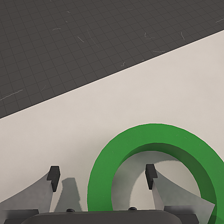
[request] What's the distance between the gripper's fingertips and the roll of tape at column 166, row 143? Give it in centimeters.
[reply] 5.5 cm
